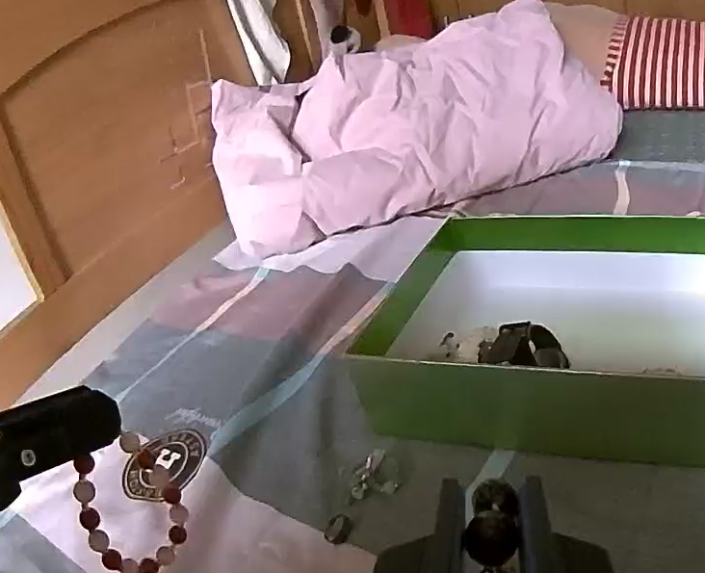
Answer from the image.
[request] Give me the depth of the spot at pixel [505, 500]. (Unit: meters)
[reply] The depth is 0.107 m.
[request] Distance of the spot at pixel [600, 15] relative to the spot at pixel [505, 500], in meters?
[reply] It comes to 1.105 m.
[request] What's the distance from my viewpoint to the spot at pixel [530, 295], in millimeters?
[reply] Roughly 511 mm from the viewpoint.
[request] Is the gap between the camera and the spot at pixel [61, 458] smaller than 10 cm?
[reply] No.
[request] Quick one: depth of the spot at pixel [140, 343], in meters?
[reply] 0.666 m, roughly.
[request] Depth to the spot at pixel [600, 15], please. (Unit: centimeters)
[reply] 96.6 cm.
